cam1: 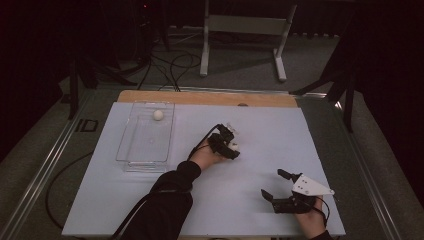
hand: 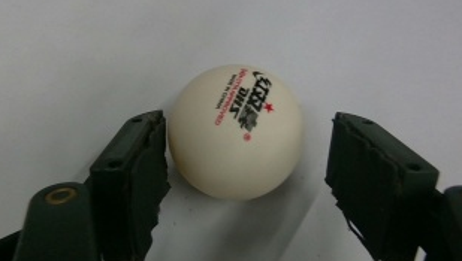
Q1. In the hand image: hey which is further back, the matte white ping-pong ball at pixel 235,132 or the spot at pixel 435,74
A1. The spot at pixel 435,74

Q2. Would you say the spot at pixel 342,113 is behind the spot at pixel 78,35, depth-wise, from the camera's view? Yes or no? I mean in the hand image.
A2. No

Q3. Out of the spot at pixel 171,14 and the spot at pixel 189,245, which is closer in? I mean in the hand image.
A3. The spot at pixel 189,245

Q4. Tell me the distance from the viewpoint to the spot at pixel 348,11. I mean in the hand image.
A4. 14.2 cm

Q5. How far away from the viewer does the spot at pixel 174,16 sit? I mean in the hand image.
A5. 13.0 cm

